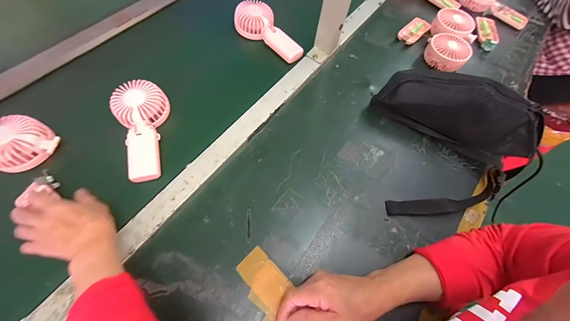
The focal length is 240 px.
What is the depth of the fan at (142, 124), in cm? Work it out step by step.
Endpoints: (133, 79), (159, 178)
Real size: about 17.4 cm
Apparent size = sqrt((159 - 133)^2 + (178 - 79)^2) = 102 px
Depth = focal length * real size / apparent size = 240 * 17.4 / 102 = 40.9 cm
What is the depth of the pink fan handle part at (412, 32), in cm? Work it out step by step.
Endpoints: (400, 40), (423, 19)
Real size: about 7.6 cm
Apparent size = sqrt((423 - 400)^2 + (40 - 19)^2) = 31 px
Depth = focal length * real size / apparent size = 240 * 7.6 / 31 = 58.8 cm
